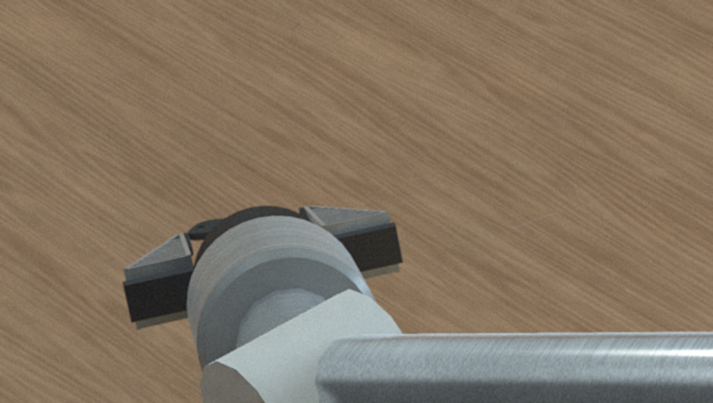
Operator: Say which is more distant from the camera: pixel (625, 361) or pixel (356, 59).
[1] pixel (625, 361)
[2] pixel (356, 59)
Robot: 2
Operator: From the camera, how far is pixel (587, 233)?
[1] 1.61m
[2] 0.85m
[3] 3.07m
[4] 0.44m
Robot: 1
Operator: Compute the depth of pixel (196, 384) in camera coordinates.
[1] 1.50m
[2] 3.30m
Robot: 1
Operator: Report the depth value at pixel (84, 305).
[1] 1.55m
[2] 1.03m
[3] 2.32m
[4] 0.69m
Robot: 1
Operator: Q: distance between pixel (587, 233) and pixel (84, 305)?
[1] 0.19m
[2] 0.34m
[3] 0.10m
[4] 0.06m
Robot: 2
Operator: So is pixel (314, 81) further from the camera than 4m, would you say?
[1] No
[2] Yes
Robot: 1
Operator: What's the z-distance of pixel (378, 295) from the camera?
[1] 1.56m
[2] 0.87m
Robot: 1
